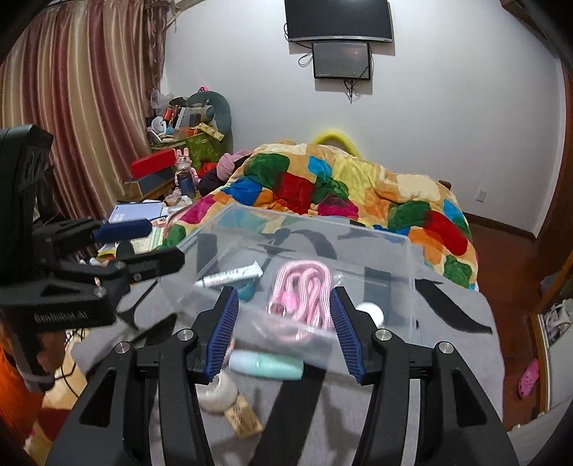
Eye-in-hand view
Prompt: When you look at this photo, can you tell me which of the two, the mint tube at pixel x=267, y=365 or the white tube at pixel x=233, y=276, is positioned farther away from the camera that took it? Reply in plain English.
Response: Looking at the mint tube at pixel x=267, y=365 and the white tube at pixel x=233, y=276, the one further back is the white tube.

Prompt: Measure the mint tube at pixel x=267, y=365 to the point at x=405, y=139, straight line. No need to be exact. Reply in plain English.
Response: The vector from the mint tube at pixel x=267, y=365 to the point at x=405, y=139 has a length of 170 centimetres.

Prompt: The small tag at pixel x=244, y=419 — depth? No need to be exact. Reply in plain English.
Response: The distance from the camera to the small tag at pixel x=244, y=419 comes out to 14 centimetres.

Prompt: What's the z-distance of the tape roll at pixel x=220, y=393 from the camera? No need to be exact. Reply in plain English.
Response: The estimated depth of the tape roll at pixel x=220, y=393 from the camera is 14 centimetres.

Prompt: Please tell me the depth of the point at x=296, y=273 as seen from the camera. No need to be exact. Reply in plain English.
Response: In camera coordinates, the point at x=296, y=273 has a depth of 28 centimetres.

Prompt: Is the distance from the camera to the point at x=405, y=139 greater than the distance to the point at x=191, y=264? Answer yes or no.
Response: yes

